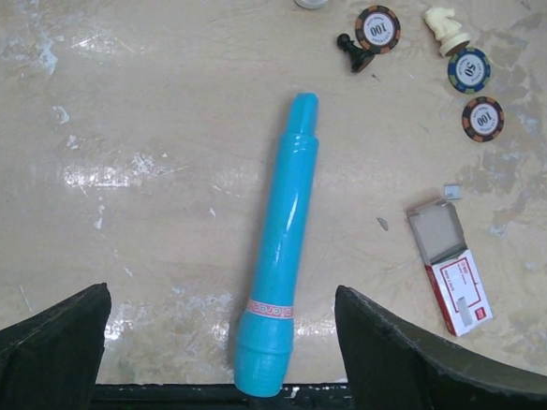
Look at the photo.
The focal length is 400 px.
(1) Would you say the blue tube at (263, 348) is less than 8 inches from the gripper's fingertips?
1) Yes 2) No
Solution: 1)
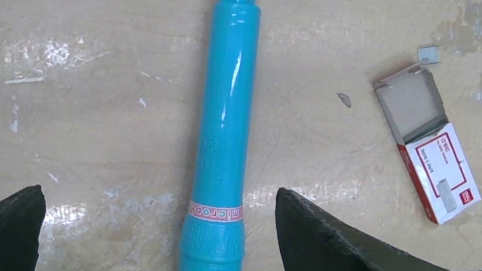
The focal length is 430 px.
(2) Would you say the blue tube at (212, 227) is less than 10 inches from the gripper's fingertips?
1) Yes 2) No
Solution: 1)
